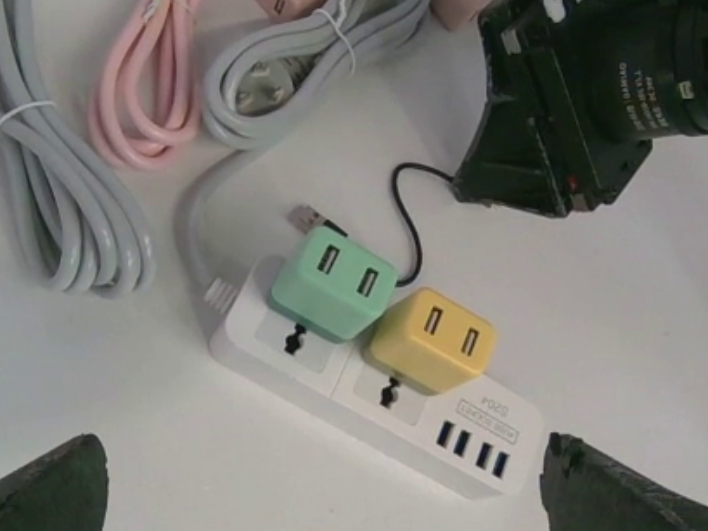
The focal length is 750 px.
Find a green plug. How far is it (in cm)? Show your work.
Pixel: (334, 281)
Endpoints: (289, 260), (381, 315)
Apparent size = √((381 − 289)² + (315 − 260)²) = 107 px
Real size ≈ 4.2 cm
Depth = focal length × real size ÷ apparent size = 750 × 4.2 ÷ 107 = 29.4 cm
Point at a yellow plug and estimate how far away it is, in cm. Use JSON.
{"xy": [431, 348], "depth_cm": 29.7}
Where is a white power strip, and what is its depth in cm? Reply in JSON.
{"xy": [466, 435], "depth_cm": 34.3}
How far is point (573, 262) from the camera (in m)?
0.428
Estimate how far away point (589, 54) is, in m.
0.292
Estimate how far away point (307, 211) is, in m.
0.377
